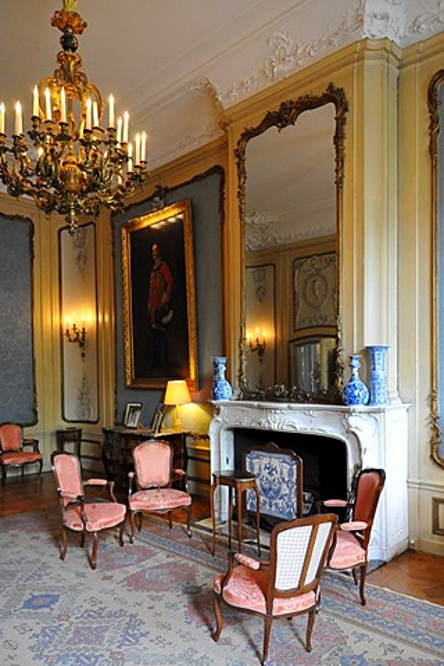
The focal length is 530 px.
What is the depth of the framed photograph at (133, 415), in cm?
718.2
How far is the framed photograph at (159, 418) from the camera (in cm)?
664.1
